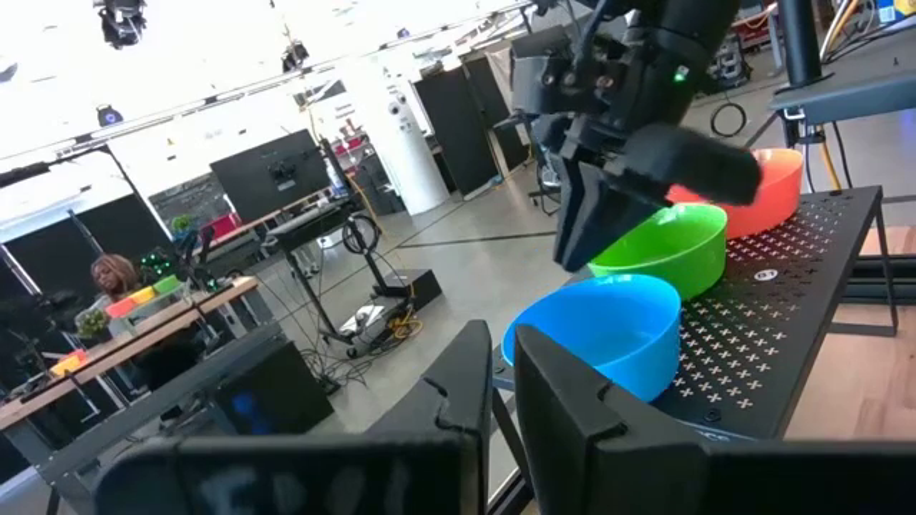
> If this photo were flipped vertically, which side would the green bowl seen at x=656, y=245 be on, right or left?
Right.
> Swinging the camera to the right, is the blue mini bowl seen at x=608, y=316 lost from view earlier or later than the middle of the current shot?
Later.
